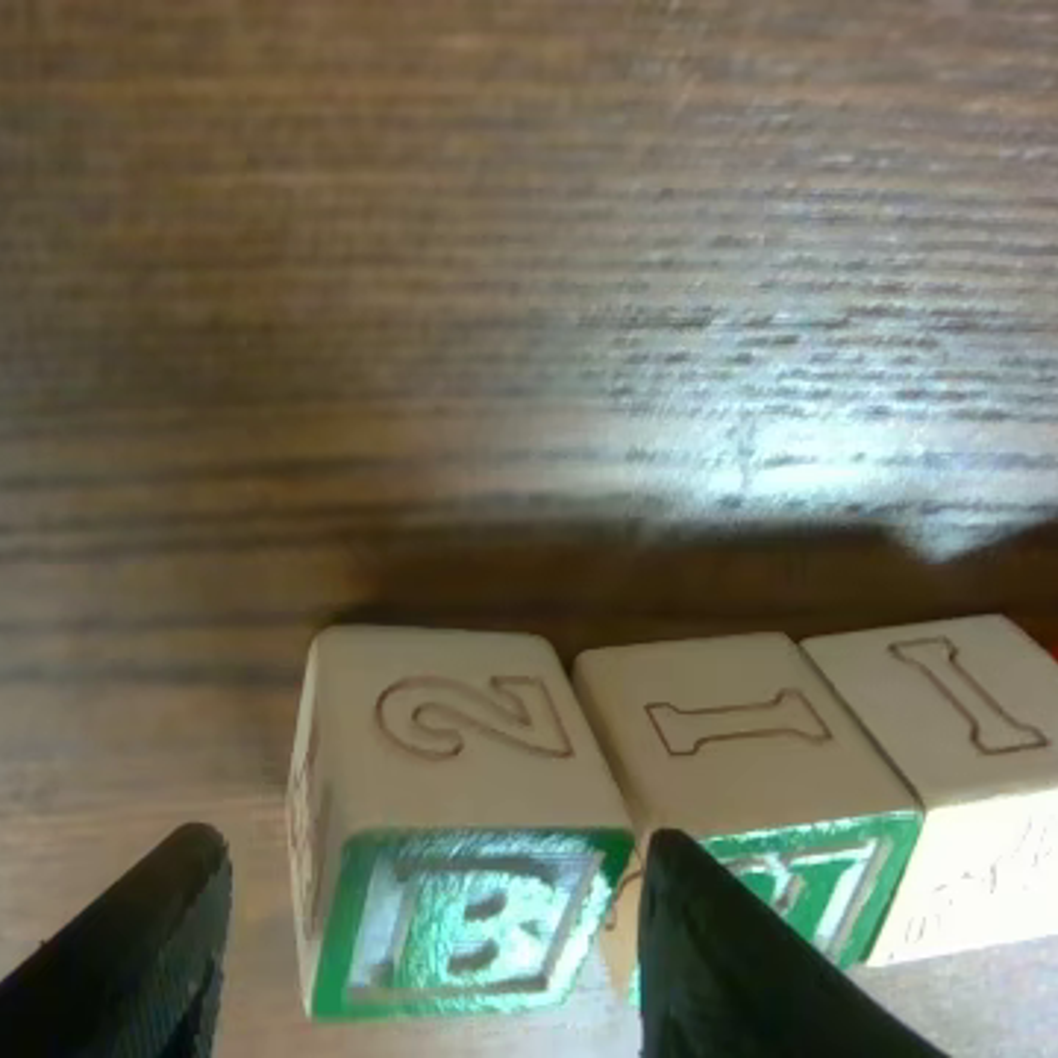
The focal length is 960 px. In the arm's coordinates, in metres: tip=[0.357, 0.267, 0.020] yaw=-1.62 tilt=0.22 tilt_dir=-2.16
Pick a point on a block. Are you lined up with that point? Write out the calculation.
Block: pixel (1033, 777)
Spot straight below the gripper: (424, 875)
Gap right in the image ≈ 0.068 m
Gap up in the image ≈ 0.001 m
Image right, in the arm's axes = (cos(yaw), sin(yaw)) = (cos(-1.62), sin(-1.62)) = (-0.049, -0.999)
Image up, in the arm's axes = (-sin(yaw), cos(yaw)) = (0.999, -0.049)
Move = gap right · image right + gap up · image up = 0.068 · (-0.049, -0.999) + 0.001 · (0.999, -0.049) = (-0.002, -0.068) m
New position = tip + move = (0.357, 0.267) + (-0.002, -0.068) = (0.355, 0.199) m
Length of the move = √((-0.002)² + (-0.068)²) = 0.068 m
Lined up (within 0.02 m)? 0.068 ≥ 0.02, so no
